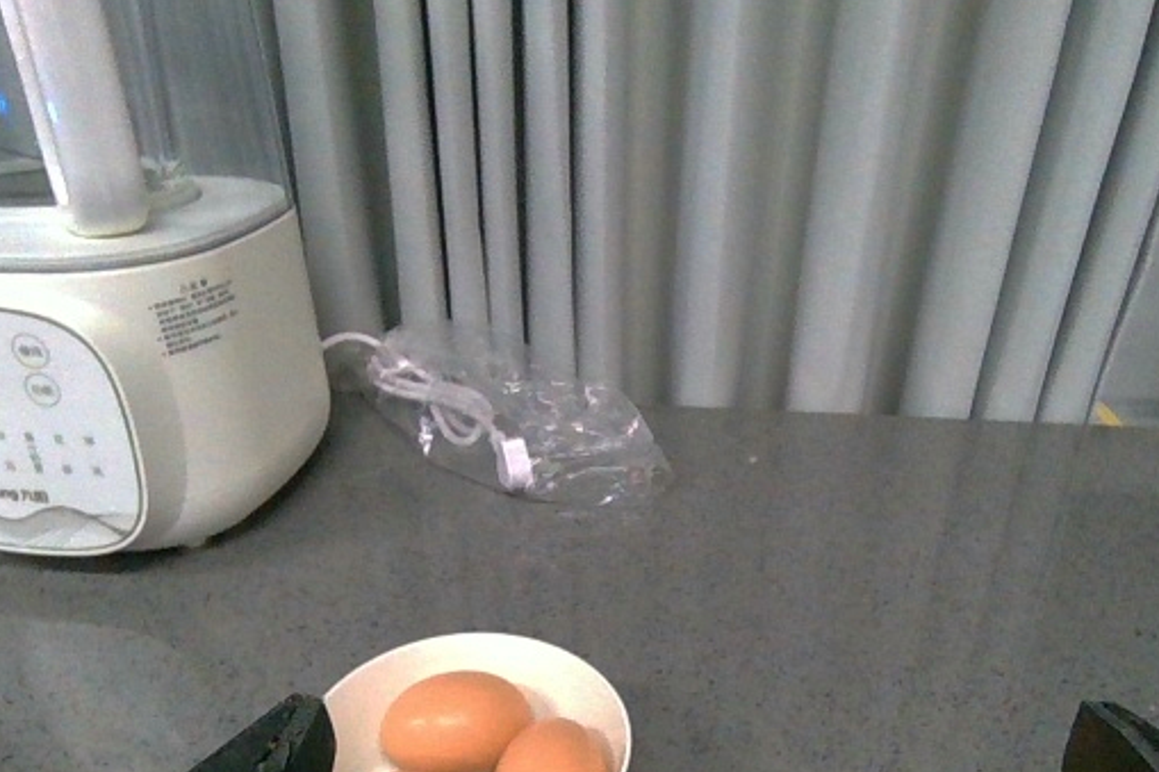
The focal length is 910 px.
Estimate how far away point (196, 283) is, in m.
0.436
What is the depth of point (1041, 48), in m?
0.551
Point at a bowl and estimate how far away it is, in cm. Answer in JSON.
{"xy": [554, 679], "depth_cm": 36.6}
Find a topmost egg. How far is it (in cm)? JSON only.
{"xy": [449, 727], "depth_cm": 34.0}
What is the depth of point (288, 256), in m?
0.514
